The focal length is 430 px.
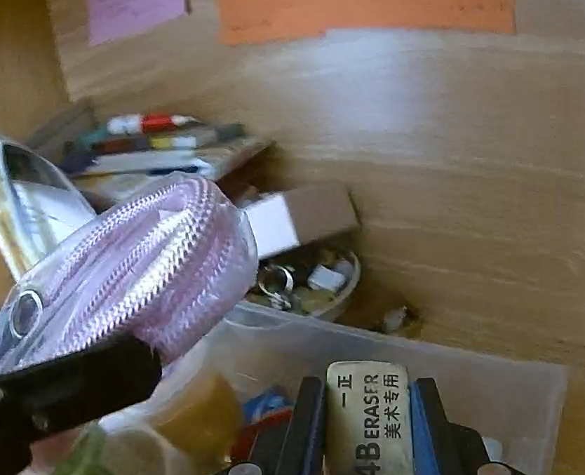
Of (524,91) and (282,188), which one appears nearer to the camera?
(524,91)

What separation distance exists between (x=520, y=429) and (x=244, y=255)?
171 millimetres

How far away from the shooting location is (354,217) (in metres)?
0.312

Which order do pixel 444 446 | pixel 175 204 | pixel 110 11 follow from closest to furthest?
pixel 444 446 → pixel 175 204 → pixel 110 11

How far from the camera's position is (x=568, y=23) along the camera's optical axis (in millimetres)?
174

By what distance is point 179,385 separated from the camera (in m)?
0.215

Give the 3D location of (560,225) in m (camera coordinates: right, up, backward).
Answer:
(0.164, 0.011, -0.231)

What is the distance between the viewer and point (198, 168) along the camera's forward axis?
28.8 cm

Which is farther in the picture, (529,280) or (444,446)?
(529,280)

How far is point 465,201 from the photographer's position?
10.39 inches

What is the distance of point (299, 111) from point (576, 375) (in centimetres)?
26.8

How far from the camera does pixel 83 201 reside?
10.41 inches

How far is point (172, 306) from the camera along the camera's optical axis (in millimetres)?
114

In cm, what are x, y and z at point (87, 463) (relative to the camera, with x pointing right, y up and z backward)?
(-9.3, -9.2, -15.3)

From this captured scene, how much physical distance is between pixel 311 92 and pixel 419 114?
0.255ft

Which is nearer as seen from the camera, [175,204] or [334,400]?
[334,400]

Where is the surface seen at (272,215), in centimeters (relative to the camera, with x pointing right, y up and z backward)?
(-1.2, 1.3, -26.7)

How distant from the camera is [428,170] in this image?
0.269 m

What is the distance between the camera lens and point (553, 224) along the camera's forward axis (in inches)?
9.21

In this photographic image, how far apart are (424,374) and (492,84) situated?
0.166 m

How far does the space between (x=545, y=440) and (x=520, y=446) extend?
65 millimetres

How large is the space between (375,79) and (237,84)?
0.115 m

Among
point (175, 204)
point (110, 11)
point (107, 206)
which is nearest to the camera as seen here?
point (175, 204)
